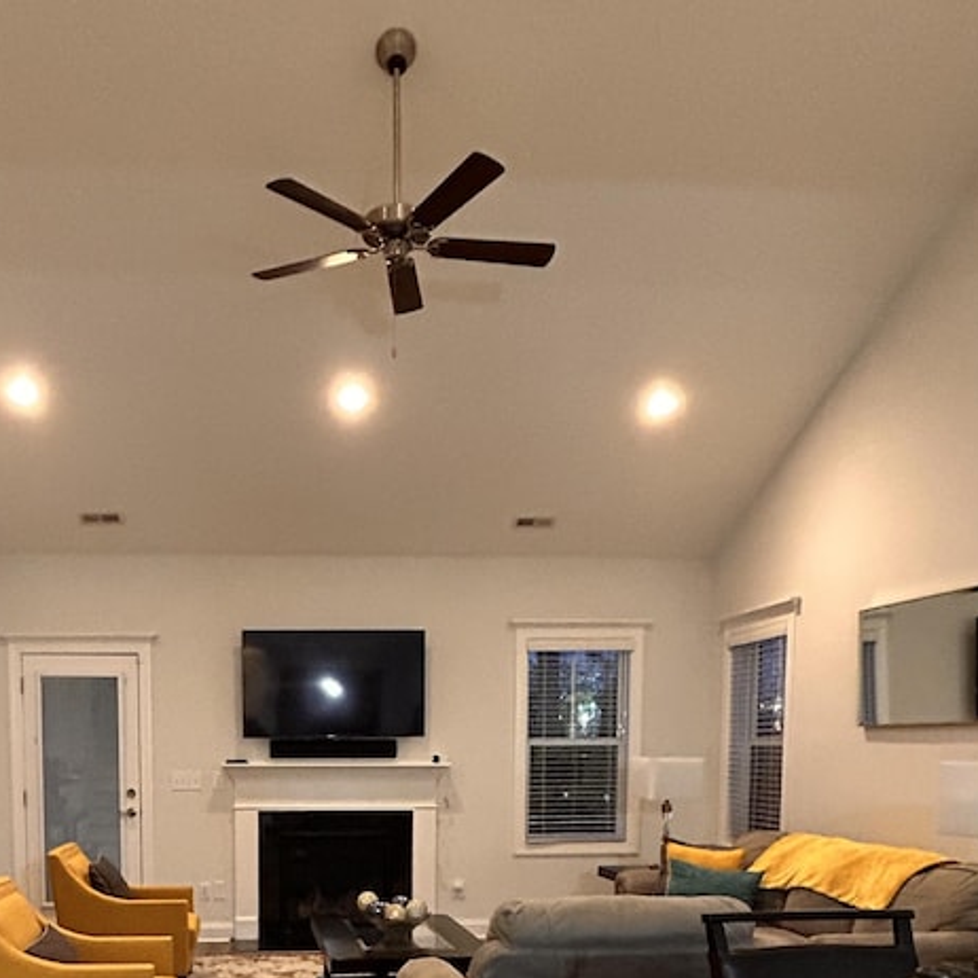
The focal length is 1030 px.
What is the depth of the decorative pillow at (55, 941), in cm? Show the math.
Opposite edges: (26, 952), (78, 952)
Real size ≈ 20.8 cm
Size in pixels = 78 − 26 = 52 px
Distance from the camera = focal length × real size ÷ size in pixels = 1030 × 20.8 ÷ 52 = 412.0 cm
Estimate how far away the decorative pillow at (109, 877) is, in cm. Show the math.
Opposite edges: (91, 859), (129, 898)
Real size ≈ 30.1 cm
Size in pixels = √((129 − 91)² + (898 − 859)²) = 54 px
Distance from the camera = focal length × real size ÷ size in pixels = 1030 × 30.1 ÷ 54 = 574.1 cm
